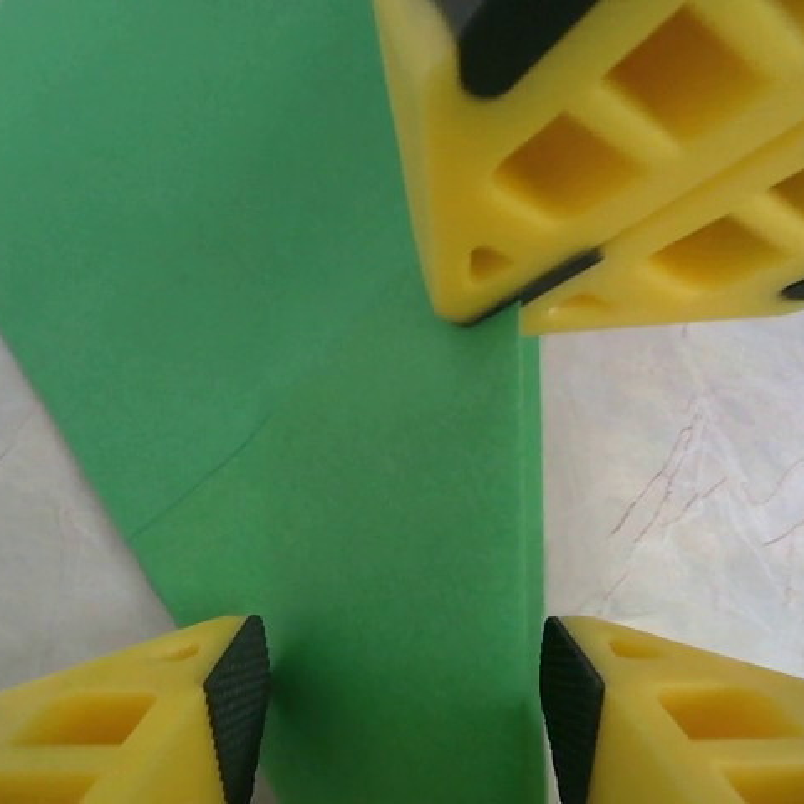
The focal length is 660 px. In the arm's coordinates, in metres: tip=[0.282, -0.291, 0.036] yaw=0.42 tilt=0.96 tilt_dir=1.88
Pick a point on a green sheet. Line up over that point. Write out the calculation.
Green sheet: at (156, 183)
Spot straight below the gripper: (401, 654)
Gap right in the picture ≈ -0.048 m
Gap up in the picture ≈ 0.085 m
Picture right, in the arm's axes = (cos(yaw), sin(yaw)) = (cos(0.42), sin(0.42)) = (0.913, 0.408)
Picture up, in the arm's axes = (-sin(yaw), cos(yaw)) = (-0.408, 0.913)
Move = gap right · picture right + gap up · picture up = -0.048 · (0.913, 0.408) + 0.085 · (-0.408, 0.913) = (-0.079, 0.058) m
Target = tip + move = (0.282, -0.291) + (-0.079, 0.058) = (0.203, -0.233) m
Distance to move = √((-0.079)² + 0.058²) = 0.098 m
Lined up before moving (within 0.02 m)? 0.098 ≥ 0.02, so no
